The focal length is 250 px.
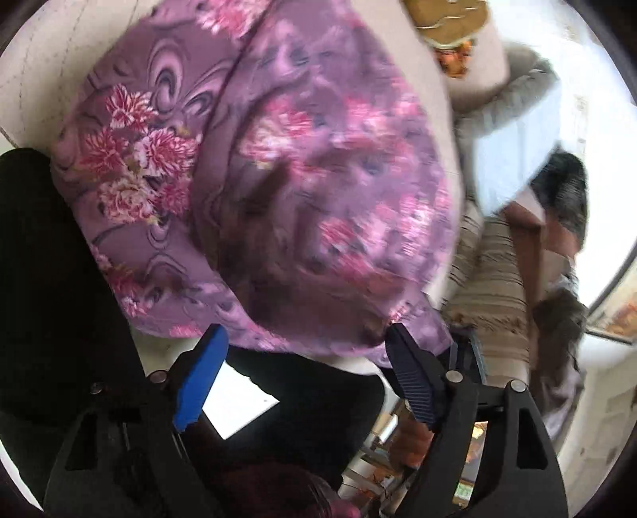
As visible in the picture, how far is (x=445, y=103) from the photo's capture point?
44.5 cm

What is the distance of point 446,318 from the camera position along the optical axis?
1.930 feet

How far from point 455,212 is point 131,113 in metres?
0.73

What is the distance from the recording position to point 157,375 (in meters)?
0.07

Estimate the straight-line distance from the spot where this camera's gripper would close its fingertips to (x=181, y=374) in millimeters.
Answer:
76

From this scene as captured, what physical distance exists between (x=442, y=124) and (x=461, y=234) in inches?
13.79

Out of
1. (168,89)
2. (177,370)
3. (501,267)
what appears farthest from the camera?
(501,267)

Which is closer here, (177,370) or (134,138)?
(177,370)

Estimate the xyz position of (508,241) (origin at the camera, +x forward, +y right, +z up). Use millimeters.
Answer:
(663, 727, 70)

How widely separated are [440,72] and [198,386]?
0.72 meters

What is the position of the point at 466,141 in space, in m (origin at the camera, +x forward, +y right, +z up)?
(0.462, 0.399, 0.298)

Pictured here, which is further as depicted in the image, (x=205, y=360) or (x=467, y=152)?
(x=467, y=152)

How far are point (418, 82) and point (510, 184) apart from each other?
503 mm

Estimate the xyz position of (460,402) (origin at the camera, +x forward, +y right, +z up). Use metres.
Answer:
(0.054, 0.046, -0.042)

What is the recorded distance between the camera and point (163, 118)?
99mm

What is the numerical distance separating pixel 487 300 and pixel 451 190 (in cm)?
33.7

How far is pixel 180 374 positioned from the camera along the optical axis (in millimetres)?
66

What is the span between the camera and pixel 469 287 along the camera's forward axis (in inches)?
24.59

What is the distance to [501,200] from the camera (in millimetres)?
596

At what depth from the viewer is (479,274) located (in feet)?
2.11

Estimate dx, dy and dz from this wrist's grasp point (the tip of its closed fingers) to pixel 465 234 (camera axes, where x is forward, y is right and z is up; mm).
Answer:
(508, 489, 116)

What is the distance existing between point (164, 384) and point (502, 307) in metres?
0.78

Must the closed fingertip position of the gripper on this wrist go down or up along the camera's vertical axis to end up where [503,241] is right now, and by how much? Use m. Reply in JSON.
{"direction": "up", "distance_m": 0.104}

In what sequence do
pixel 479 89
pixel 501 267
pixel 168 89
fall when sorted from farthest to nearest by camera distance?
pixel 501 267 > pixel 479 89 > pixel 168 89

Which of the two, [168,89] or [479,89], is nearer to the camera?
[168,89]

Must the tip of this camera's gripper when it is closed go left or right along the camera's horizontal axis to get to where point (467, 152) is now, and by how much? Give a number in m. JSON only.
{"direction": "right", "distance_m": 0.414}

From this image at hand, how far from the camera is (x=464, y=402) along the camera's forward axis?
0.175ft
